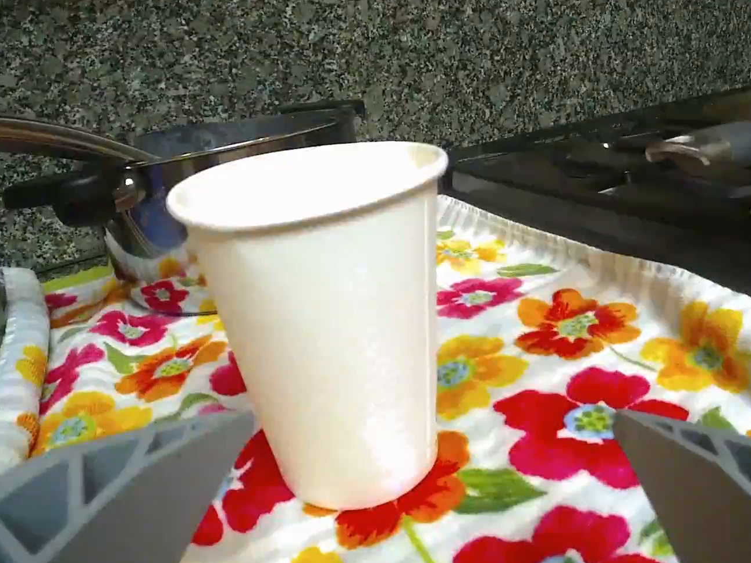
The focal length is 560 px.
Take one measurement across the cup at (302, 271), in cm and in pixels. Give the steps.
Real span ≈ 12.0 cm
Edge pixels: (293, 491), (308, 147)
Apparent span = √((308 - 293)² + (491 - 147)²) = 344 px
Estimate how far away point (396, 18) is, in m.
0.632
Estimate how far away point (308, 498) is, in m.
0.185
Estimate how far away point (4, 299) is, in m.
0.348
